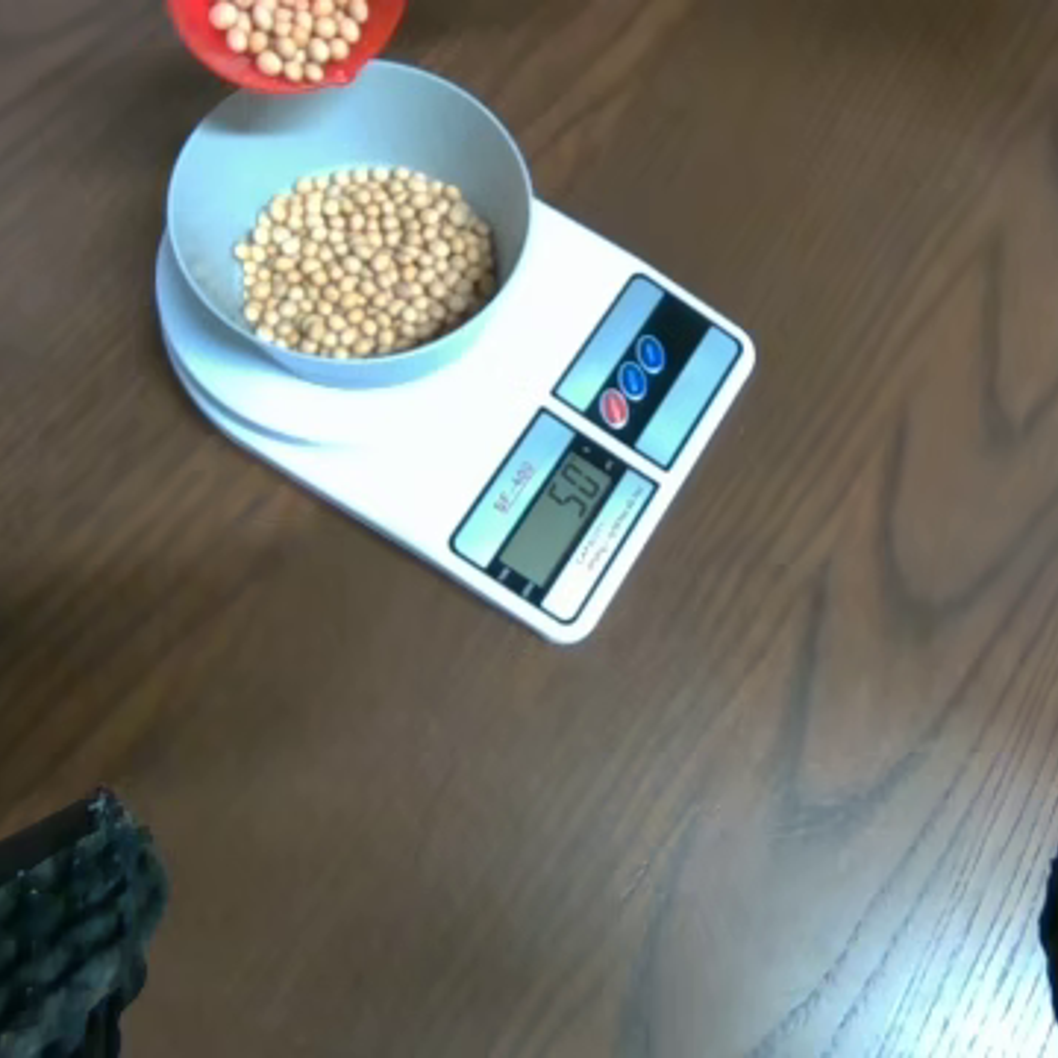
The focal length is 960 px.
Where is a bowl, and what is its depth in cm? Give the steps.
Position in the image: (404, 119)
Opposite edges: (183, 271), (529, 188)
Size in the image = √((529 - 183)² + (271 - 188)²) = 356 px
Actual size ≈ 11.9 cm
Depth = focal length · actual size / size in the image = 960 · 11.9 / 356 = 32.1 cm
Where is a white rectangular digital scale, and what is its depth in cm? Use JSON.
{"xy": [515, 459], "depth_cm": 36.4}
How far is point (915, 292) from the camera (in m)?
0.435
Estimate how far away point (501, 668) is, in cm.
36.0
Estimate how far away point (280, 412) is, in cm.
34.2
